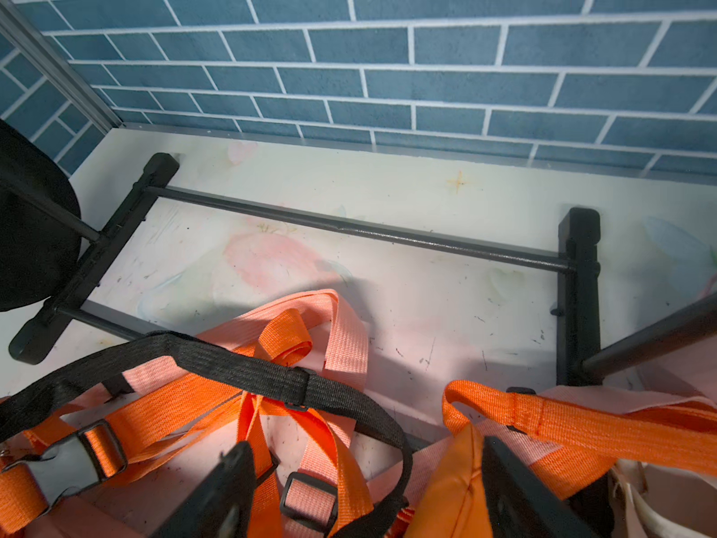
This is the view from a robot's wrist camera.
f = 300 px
If the black strap at [290, 385] were packed so it is in the same image column as the orange strap at [684, 436], would that mean pushing it right?
yes
If the image were mirrored left to right before planning, on which side, right or left, would the orange strap at [684, 436] appear?
left
